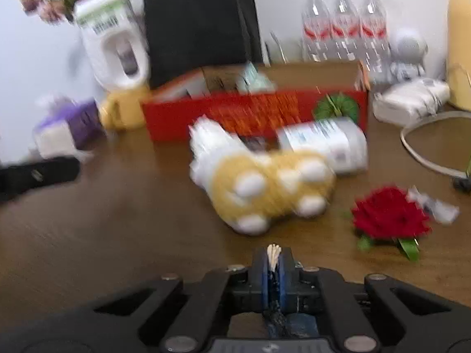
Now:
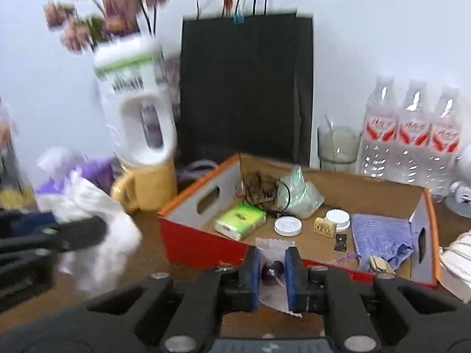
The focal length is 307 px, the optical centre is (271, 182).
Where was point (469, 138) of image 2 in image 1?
[396, 26]
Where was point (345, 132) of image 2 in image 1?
[289, 43]
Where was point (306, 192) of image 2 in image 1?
[261, 81]
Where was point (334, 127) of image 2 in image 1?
[279, 40]
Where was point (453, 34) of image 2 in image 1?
out of view
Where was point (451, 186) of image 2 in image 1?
[390, 67]
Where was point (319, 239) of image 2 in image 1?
hidden
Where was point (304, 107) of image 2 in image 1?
[251, 26]
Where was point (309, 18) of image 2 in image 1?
out of view
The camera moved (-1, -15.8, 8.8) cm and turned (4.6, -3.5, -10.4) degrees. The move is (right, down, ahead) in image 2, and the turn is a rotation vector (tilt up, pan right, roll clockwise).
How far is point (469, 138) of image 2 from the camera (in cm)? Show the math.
Match in image 1: (396, 26)
Lens distortion: too large to triangulate
Estimated depth ≈ 50.4 cm
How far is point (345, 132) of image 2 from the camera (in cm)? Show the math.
Match in image 1: (289, 43)
Lens distortion: too large to triangulate
Estimated depth ≈ 59.9 cm
